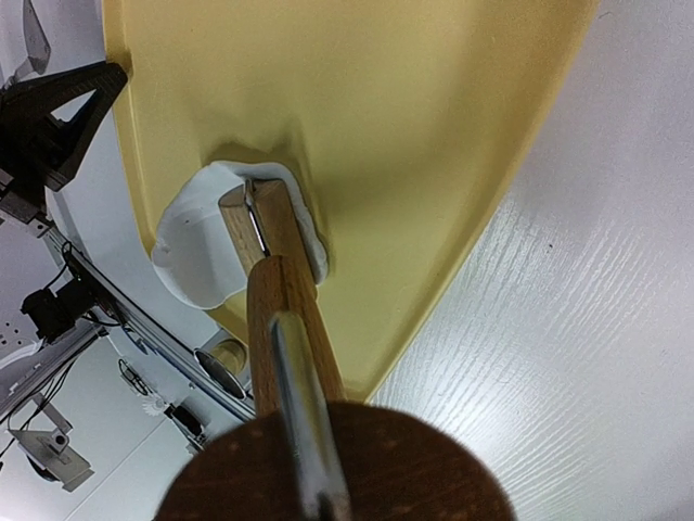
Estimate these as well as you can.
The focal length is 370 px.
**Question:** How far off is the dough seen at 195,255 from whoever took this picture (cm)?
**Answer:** Approx. 18.7 cm.

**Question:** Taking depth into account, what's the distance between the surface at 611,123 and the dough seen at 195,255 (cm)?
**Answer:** Approx. 18.8 cm.

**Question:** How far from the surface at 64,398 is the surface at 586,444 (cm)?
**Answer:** Approx. 182.2 cm.

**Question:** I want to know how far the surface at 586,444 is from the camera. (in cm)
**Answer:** Approx. 15.0 cm.

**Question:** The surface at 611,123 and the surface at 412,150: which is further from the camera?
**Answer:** The surface at 412,150.

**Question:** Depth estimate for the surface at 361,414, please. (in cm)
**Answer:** Approx. 6.3 cm.

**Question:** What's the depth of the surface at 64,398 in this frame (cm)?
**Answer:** Approx. 126.9 cm.

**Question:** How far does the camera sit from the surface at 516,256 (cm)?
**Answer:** Approx. 12.1 cm.

